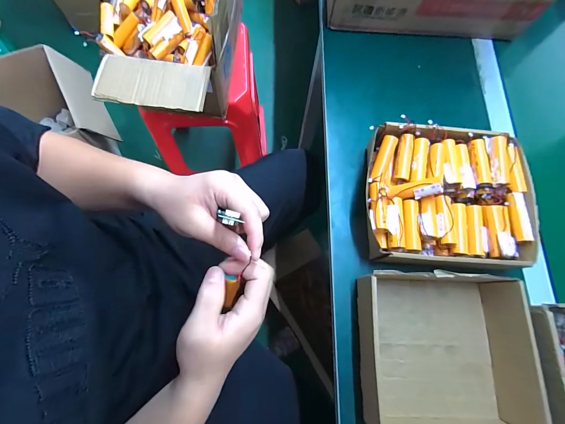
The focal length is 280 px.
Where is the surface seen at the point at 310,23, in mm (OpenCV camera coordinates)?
(170, -1134, 1692)

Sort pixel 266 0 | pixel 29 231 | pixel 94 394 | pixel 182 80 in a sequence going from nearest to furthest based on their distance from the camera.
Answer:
pixel 29 231 → pixel 94 394 → pixel 182 80 → pixel 266 0

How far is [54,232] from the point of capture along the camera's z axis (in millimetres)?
295

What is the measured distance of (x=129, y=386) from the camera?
1.184 feet

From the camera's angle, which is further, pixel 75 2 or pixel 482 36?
pixel 75 2

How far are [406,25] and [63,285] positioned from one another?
2.216 ft

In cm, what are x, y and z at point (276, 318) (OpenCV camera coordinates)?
(-2.4, 44.1, 117.0)

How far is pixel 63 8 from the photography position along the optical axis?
4.245 feet

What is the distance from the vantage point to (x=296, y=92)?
5.659 feet

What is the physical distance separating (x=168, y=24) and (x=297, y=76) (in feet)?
4.398

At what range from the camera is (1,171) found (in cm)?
24.9

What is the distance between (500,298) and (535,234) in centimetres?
10.9

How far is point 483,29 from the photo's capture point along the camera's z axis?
53.7 centimetres

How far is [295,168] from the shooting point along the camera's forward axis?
0.644 metres

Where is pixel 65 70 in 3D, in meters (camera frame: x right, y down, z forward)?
(-0.804, -0.524, 1.039)

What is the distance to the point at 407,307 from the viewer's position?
410 millimetres

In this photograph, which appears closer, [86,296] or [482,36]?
[86,296]

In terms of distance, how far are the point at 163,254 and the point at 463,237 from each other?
0.458 meters

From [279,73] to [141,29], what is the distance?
4.515 feet

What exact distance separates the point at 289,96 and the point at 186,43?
4.186 ft

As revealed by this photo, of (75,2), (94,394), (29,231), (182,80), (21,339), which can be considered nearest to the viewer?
(21,339)

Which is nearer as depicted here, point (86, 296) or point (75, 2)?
point (86, 296)

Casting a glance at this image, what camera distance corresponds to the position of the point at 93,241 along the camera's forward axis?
34.8 cm
